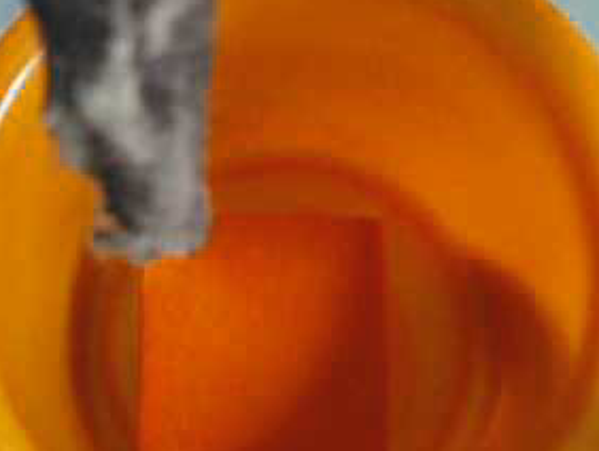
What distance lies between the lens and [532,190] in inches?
4.38

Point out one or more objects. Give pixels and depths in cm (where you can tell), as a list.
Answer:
- block [266, 341]
- cup [519, 162]: 11.2 cm

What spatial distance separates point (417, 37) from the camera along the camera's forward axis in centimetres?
11.1

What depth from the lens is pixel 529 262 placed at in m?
0.113

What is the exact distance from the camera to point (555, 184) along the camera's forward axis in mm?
108

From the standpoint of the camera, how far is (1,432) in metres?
0.095

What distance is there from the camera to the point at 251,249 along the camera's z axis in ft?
0.399

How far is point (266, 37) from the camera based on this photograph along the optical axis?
114 millimetres

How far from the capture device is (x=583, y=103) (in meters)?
0.103
